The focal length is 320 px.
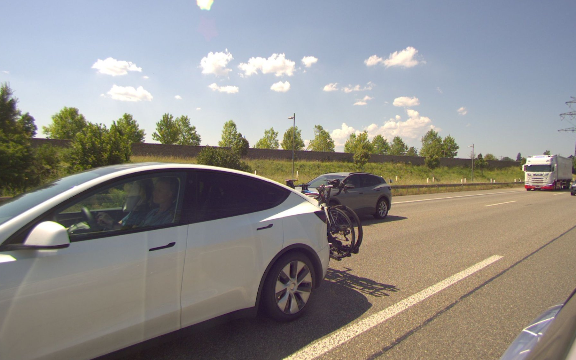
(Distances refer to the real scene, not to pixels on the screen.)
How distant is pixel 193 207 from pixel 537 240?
8.09 meters

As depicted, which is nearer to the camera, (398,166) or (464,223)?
(464,223)

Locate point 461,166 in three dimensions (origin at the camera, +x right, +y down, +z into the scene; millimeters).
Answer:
(39430, -2957, 73656)

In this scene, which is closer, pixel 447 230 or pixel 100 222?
pixel 100 222

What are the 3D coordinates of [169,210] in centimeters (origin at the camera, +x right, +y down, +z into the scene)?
(-143, 36, 380)

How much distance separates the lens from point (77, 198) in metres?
3.33

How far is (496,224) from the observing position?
33.1 feet

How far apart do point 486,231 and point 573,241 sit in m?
1.70

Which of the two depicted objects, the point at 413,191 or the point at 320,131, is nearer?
the point at 413,191

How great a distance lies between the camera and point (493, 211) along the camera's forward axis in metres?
13.7

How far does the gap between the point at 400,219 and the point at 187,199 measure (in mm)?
9616

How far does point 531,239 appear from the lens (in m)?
7.64

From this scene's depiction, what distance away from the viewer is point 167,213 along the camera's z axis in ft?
12.5

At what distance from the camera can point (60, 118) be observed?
1969 inches

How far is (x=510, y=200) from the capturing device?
19.2m

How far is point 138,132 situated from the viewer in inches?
2381

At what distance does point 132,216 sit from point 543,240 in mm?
8718

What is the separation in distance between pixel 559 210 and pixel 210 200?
16638 mm

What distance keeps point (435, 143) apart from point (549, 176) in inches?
1593

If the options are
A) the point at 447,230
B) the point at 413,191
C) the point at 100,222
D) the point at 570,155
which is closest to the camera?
the point at 100,222

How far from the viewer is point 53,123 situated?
5390 centimetres

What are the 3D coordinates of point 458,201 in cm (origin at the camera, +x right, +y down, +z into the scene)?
(976, 115, 1853)

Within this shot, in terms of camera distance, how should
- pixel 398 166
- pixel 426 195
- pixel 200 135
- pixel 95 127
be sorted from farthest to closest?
pixel 200 135 > pixel 398 166 > pixel 426 195 > pixel 95 127
